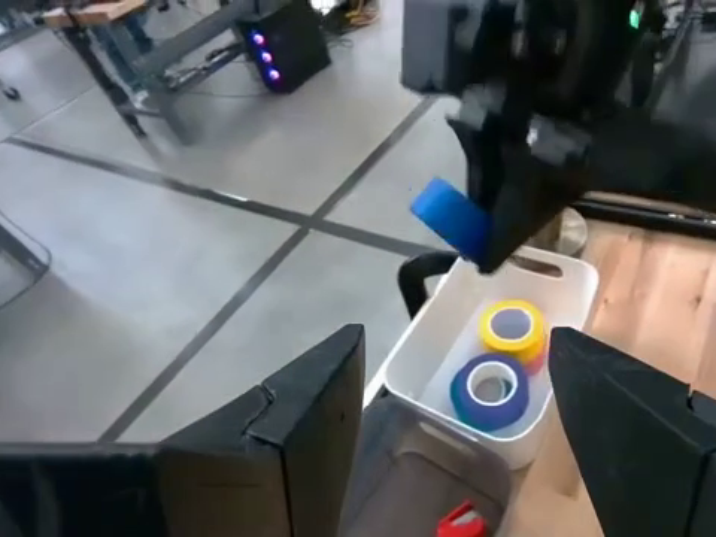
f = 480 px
| the yellow tape roll left/right of gripper | right |
| end effector to the white bin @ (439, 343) axial | 13.5 inches |
| the yellow tape roll approach depth from the gripper tips | 12.8 inches |
